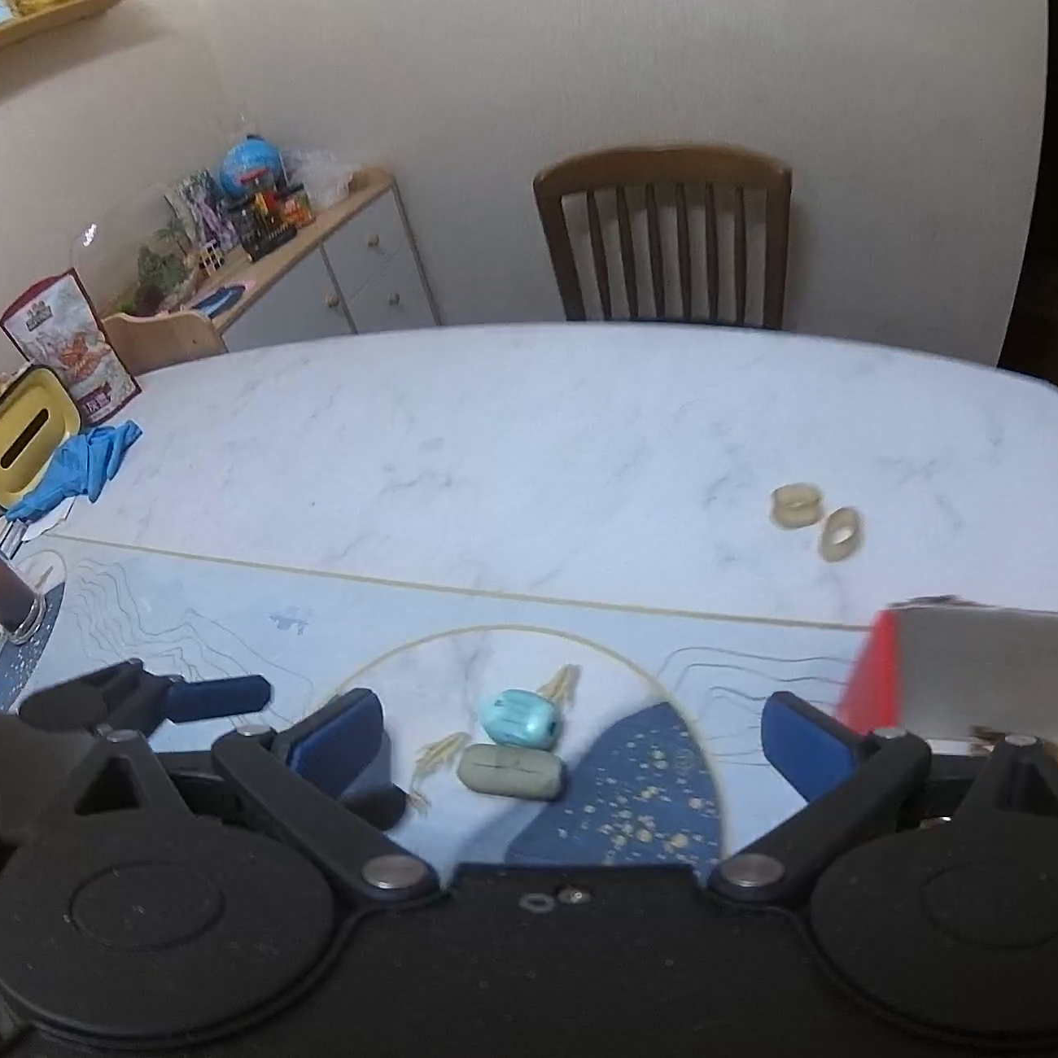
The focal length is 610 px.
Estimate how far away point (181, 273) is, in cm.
80.2
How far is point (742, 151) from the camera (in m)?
0.834
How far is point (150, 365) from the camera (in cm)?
72.2
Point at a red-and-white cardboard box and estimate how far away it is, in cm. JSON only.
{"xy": [915, 684], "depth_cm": 22.5}
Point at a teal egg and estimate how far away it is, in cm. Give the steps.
Location: (518, 718)
Endpoints: (516, 746), (523, 690)
Apparent size = √((523 − 516)² + (746 − 690)²) = 56 px
Real size ≈ 2.8 cm
Distance from the camera = focal length × real size ÷ apparent size = 610 × 2.8 ÷ 56 = 30.5 cm
